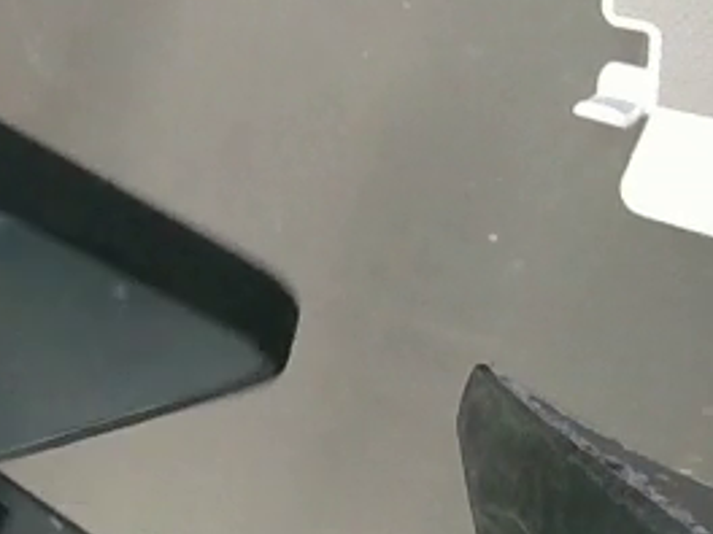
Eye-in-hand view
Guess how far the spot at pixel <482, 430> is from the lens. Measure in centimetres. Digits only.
14.6

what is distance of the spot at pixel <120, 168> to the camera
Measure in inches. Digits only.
21.3

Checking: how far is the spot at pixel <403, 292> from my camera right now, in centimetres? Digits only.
44.4

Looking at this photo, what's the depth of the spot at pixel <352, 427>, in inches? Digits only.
17.3

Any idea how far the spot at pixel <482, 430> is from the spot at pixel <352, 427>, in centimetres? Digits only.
29.8

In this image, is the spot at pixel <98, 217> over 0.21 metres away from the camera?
No

